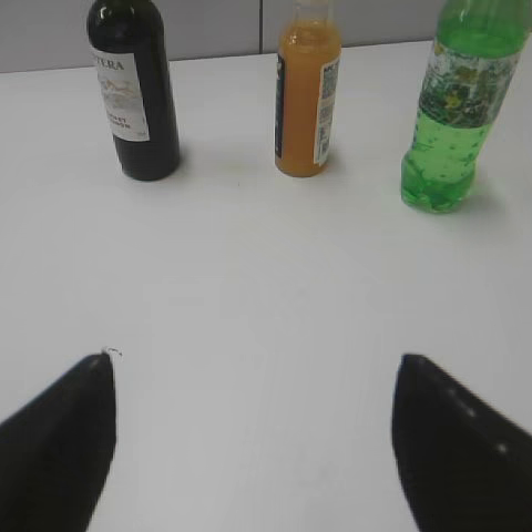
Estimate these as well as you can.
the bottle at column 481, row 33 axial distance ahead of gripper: 0.269 m.
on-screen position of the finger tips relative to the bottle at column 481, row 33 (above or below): Below.
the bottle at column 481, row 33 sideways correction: 0.146 m to the right.
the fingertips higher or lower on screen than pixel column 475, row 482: Higher.
